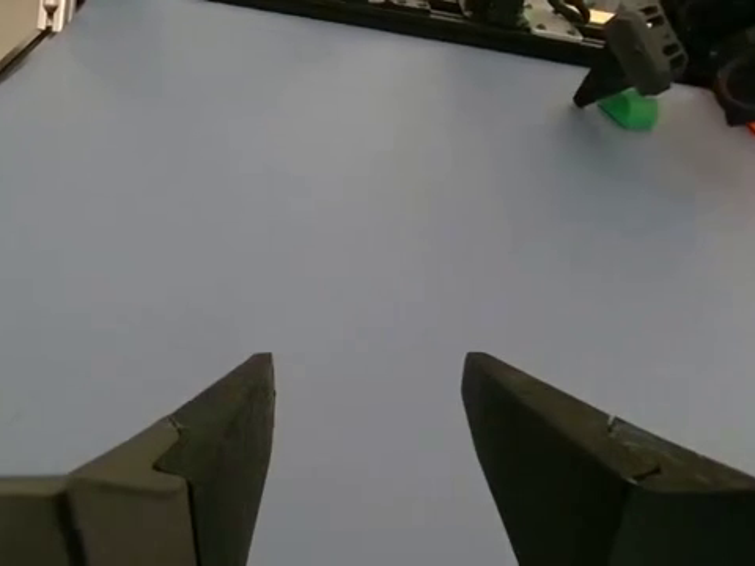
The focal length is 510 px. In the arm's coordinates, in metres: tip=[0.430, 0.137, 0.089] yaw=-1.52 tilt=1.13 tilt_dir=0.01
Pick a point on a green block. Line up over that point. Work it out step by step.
Green block: at (629, 109)
Spot straight below the gripper: (328, 519)
Offset right in the image ~ 0.239 m
Offset up in the image ~ 0.312 m
Image right, in the arm's axes = (cos(yaw), sin(yaw)) = (cos(-1.52), sin(-1.52)) = (0.051, -0.999)
Image up, in the arm's axes = (-sin(yaw), cos(yaw)) = (0.999, 0.051)
Move = offset right * image right + offset up * image up = 0.239 * (0.051, -0.999) + 0.312 * (0.999, 0.051) = (0.324, -0.223) m
New position = tip + move = (0.430, 0.137) + (0.324, -0.223) = (0.754, -0.086) m
Distance to move = sqrt(0.324**2 + (-0.223)**2) = 0.393 m
Lined up to begin with (within 0.02 m)? 0.393 >= 0.02, so no
